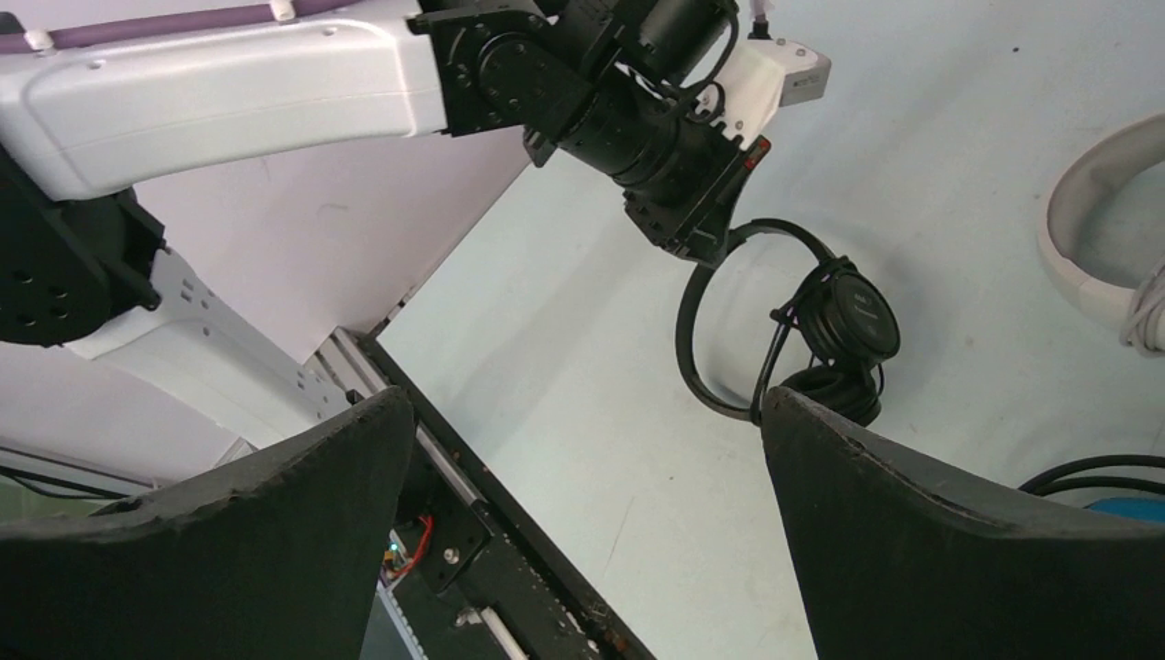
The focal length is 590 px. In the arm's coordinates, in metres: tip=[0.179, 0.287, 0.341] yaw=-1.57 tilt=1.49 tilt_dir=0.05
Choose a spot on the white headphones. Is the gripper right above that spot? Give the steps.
White headphones: pixel (1127, 308)
Where the gripper would land: (820, 601)
Offset right in the image ≈ 0.213 m
Offset up in the image ≈ 0.134 m
Image right, in the arm's axes = (cos(yaw), sin(yaw)) = (cos(-1.57), sin(-1.57)) = (0.001, -1.000)
Image up, in the arm's axes = (-sin(yaw), cos(yaw)) = (1.000, 0.001)
Move = offset right × image right + offset up × image up = 0.213 × (0.001, -1.000) + 0.134 × (1.000, 0.001) = (0.134, -0.213) m
Goal = tip + move = (0.179, 0.287) + (0.134, -0.213) = (0.313, 0.074) m
Distance to move = √(0.134² + (-0.213)²) = 0.252 m
Lined up (within 0.02 m)? 0.252 ≥ 0.02, so no
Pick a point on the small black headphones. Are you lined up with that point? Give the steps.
Small black headphones: pixel (838, 312)
Where the gripper would land: (820, 601)
Offset right in the image ≈ 0.061 m
Offset up in the image ≈ 0.150 m
Image right, in the arm's axes = (cos(yaw), sin(yaw)) = (cos(-1.57), sin(-1.57)) = (0.001, -1.000)
Image up, in the arm's axes = (-sin(yaw), cos(yaw)) = (1.000, 0.001)
Move = offset right × image right + offset up × image up = 0.061 × (0.001, -1.000) + 0.150 × (1.000, 0.001) = (0.150, -0.061) m
Goal = tip + move = (0.179, 0.287) + (0.150, -0.061) = (0.329, 0.226) m
Distance to move = √(0.150² + (-0.061)²) = 0.162 m
Lined up (within 0.02 m)? 0.162 ≥ 0.02, so no
